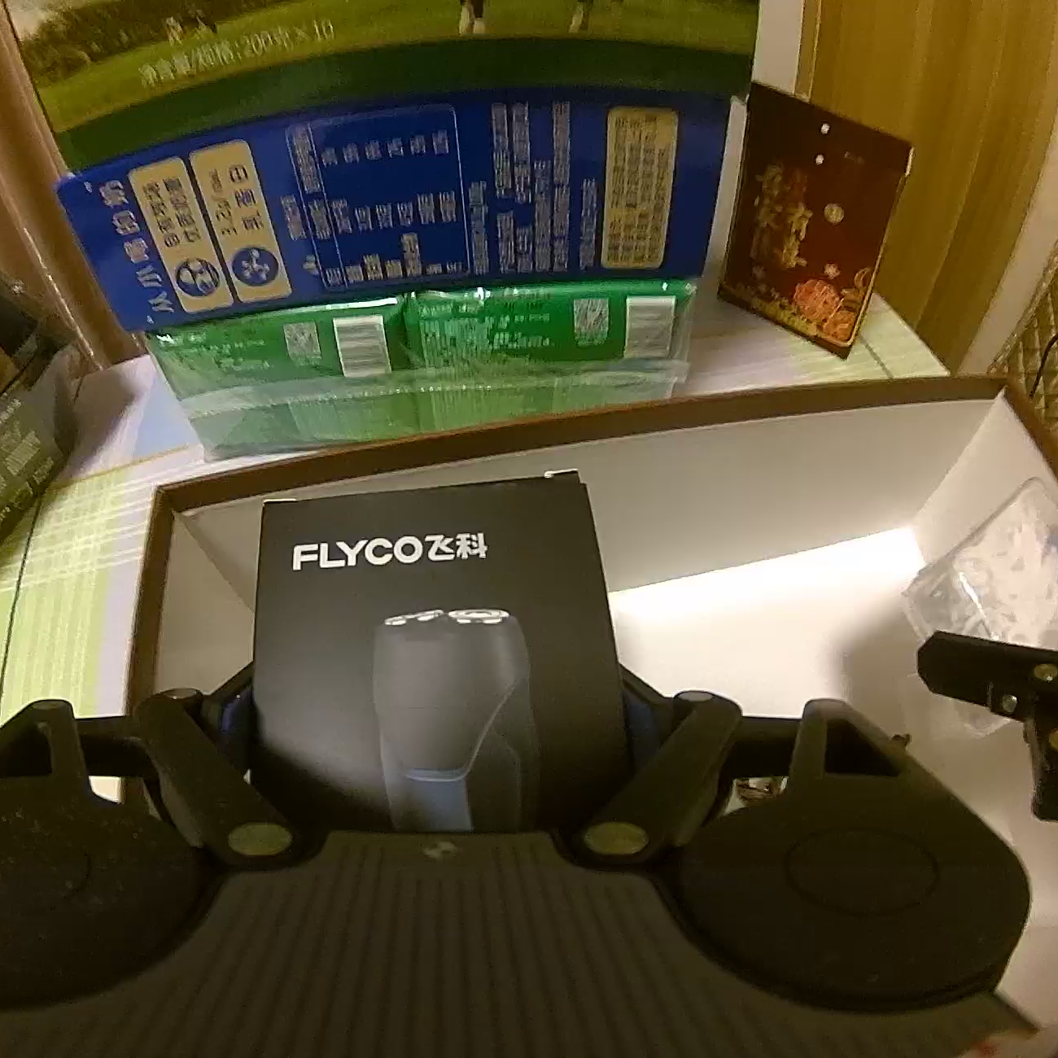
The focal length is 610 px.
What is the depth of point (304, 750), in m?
0.11
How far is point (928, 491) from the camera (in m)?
0.23
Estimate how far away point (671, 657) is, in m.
0.25
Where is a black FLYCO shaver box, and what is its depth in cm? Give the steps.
Position in the image: (439, 681)
Edge pixels: (254, 681), (614, 645)
Apparent size = √((614 - 254)² + (681 - 645)²) = 362 px
Real size ≈ 7.5 cm
Distance = focal length · real size / apparent size = 610 · 7.5 / 362 = 12.6 cm
